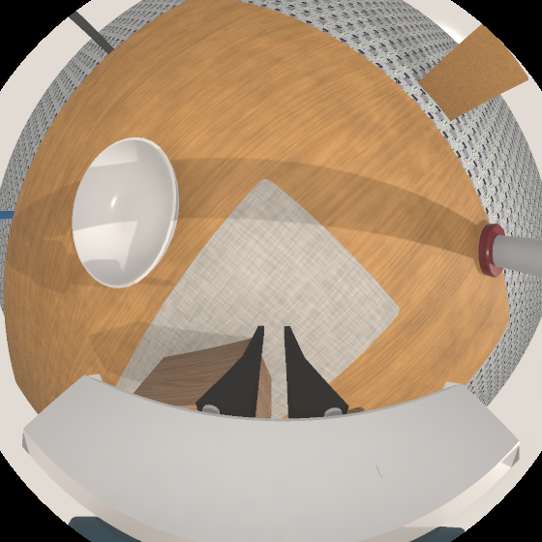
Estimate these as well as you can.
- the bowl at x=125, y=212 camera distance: 19.4 centimetres
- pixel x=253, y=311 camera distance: 21.4 centimetres
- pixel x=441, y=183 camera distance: 18.6 centimetres
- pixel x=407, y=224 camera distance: 19.7 centimetres
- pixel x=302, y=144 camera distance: 18.5 centimetres
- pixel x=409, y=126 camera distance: 17.5 centimetres
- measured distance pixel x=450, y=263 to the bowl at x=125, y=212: 43.1 centimetres
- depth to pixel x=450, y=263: 20.4 centimetres
